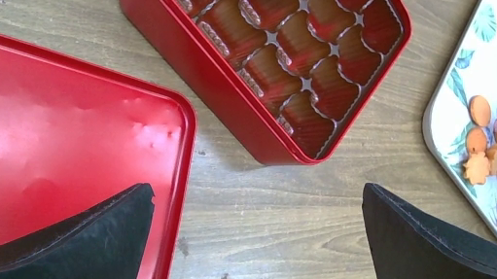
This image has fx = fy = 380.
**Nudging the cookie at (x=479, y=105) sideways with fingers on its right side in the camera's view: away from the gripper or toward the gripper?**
toward the gripper

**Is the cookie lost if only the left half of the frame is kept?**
yes

